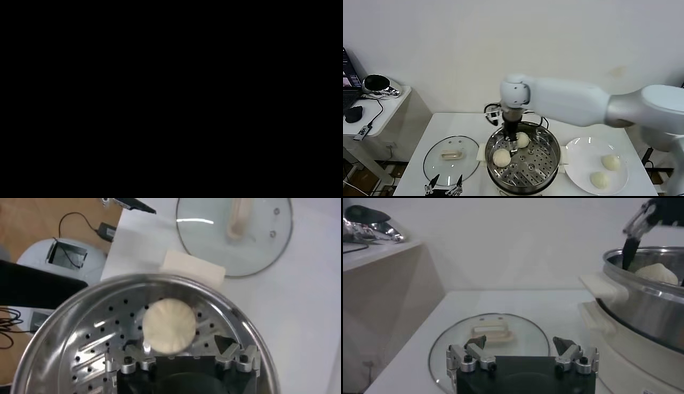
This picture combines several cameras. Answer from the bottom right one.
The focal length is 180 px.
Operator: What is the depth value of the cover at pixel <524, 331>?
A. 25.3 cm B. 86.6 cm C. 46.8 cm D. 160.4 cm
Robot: C. 46.8 cm
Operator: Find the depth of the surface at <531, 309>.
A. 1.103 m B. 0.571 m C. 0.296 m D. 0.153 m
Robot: B. 0.571 m
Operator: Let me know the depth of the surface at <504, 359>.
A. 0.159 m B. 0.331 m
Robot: A. 0.159 m
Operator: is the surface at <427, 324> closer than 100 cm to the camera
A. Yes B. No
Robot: A. Yes
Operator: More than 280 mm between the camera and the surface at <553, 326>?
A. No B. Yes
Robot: B. Yes
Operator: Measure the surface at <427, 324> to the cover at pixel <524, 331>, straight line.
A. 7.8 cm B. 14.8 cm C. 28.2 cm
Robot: C. 28.2 cm
